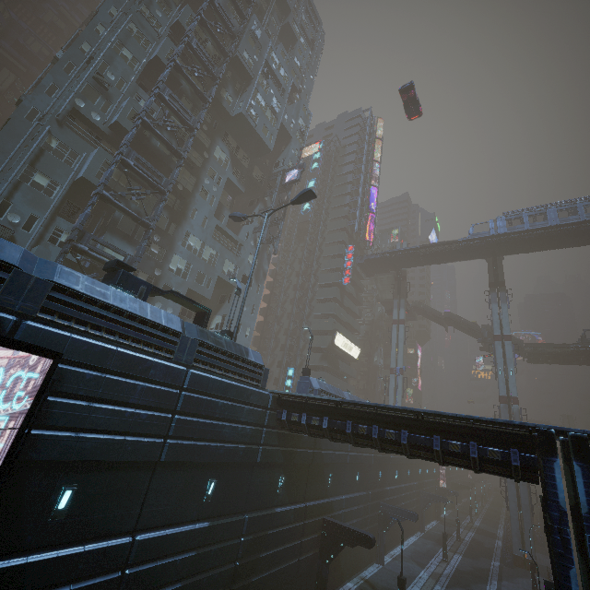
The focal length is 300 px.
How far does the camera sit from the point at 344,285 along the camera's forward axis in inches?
2153

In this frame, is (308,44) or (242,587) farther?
(308,44)

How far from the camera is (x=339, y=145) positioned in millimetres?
69312

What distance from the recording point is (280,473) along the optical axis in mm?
17688

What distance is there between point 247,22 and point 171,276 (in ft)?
114

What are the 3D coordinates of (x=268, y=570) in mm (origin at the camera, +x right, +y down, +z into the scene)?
(-1431, 14983, 16062)

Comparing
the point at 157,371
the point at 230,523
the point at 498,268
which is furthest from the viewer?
the point at 498,268

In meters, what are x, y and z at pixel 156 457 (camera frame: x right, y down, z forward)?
(-5.33, 6.25, 11.34)

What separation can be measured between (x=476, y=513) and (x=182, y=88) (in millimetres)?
87090

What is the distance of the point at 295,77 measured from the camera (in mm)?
48125

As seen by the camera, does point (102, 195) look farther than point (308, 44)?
No

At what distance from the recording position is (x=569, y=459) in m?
12.1

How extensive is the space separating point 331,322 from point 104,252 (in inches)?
1398

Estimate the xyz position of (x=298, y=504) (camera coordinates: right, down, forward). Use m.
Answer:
(0.21, 13.37, 18.81)

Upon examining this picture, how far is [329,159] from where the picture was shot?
69.2 metres

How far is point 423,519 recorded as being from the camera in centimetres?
4125

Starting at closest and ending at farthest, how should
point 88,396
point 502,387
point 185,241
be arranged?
point 88,396 < point 185,241 < point 502,387

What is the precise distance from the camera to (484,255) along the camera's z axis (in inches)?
1929

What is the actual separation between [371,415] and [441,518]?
54.5 m

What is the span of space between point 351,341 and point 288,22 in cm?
5441

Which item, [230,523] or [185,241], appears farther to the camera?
[185,241]

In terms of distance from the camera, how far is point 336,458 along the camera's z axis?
23141mm

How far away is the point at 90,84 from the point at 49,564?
30.5m
